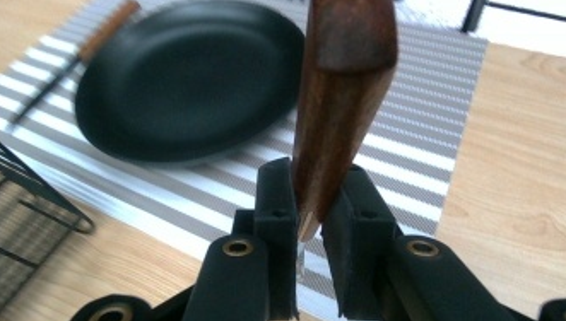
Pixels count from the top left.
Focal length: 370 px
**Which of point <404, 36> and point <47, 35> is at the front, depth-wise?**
point <404, 36>

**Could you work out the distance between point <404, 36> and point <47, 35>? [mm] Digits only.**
398

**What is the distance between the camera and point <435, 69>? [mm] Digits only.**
338

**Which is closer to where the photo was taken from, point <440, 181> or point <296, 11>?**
point <440, 181>

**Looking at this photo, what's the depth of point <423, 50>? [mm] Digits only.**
354

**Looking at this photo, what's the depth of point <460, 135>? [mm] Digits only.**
295

